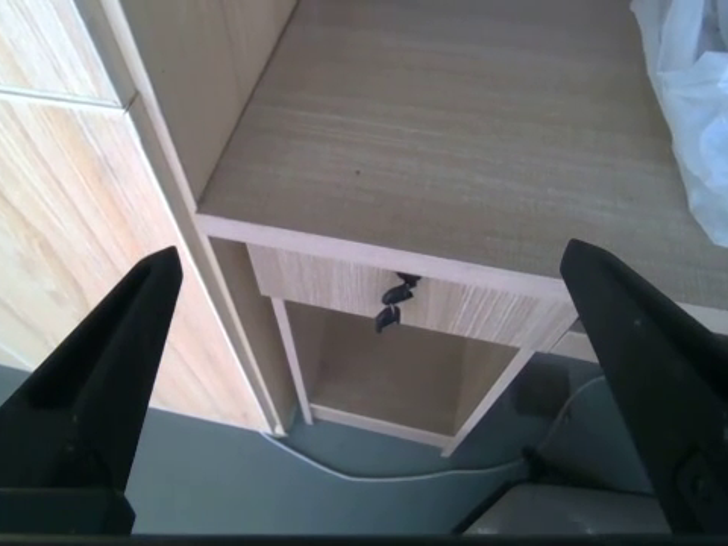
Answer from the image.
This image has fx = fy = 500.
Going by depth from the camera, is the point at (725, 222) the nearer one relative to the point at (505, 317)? yes
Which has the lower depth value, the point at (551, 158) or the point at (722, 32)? the point at (551, 158)
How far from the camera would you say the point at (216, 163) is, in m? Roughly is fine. 0.40 m
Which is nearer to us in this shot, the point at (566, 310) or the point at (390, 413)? the point at (566, 310)
